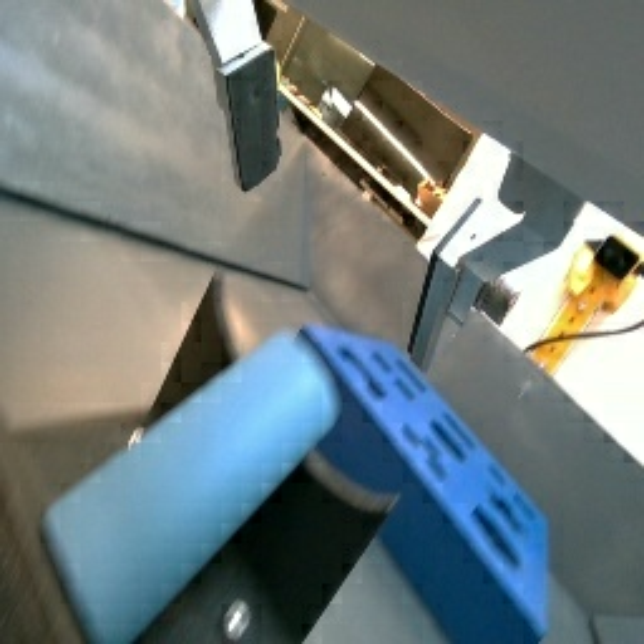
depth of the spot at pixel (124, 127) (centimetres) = 35
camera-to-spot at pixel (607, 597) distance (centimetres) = 46
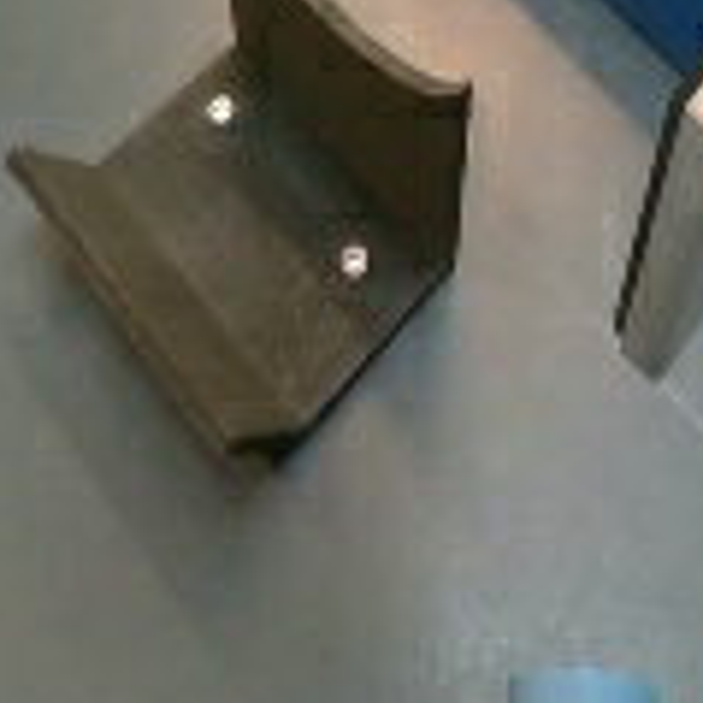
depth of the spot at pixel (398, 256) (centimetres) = 33
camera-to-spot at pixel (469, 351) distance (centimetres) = 33
